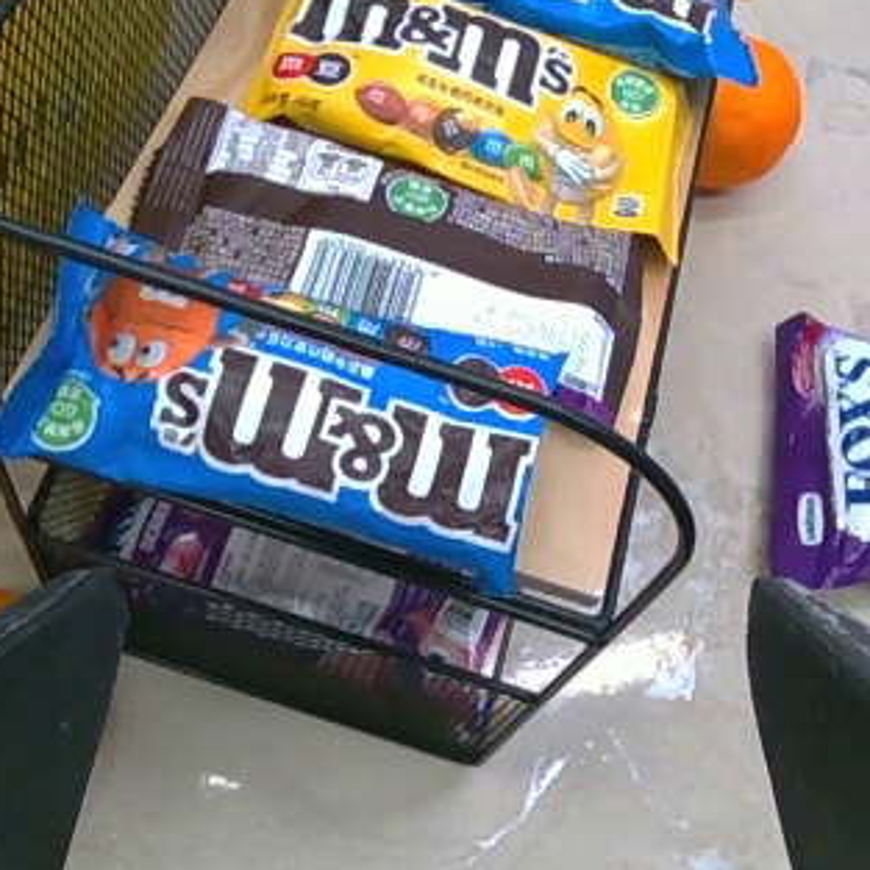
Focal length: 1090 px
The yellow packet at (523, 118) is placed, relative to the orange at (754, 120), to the left in this shot.
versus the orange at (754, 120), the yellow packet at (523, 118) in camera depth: closer
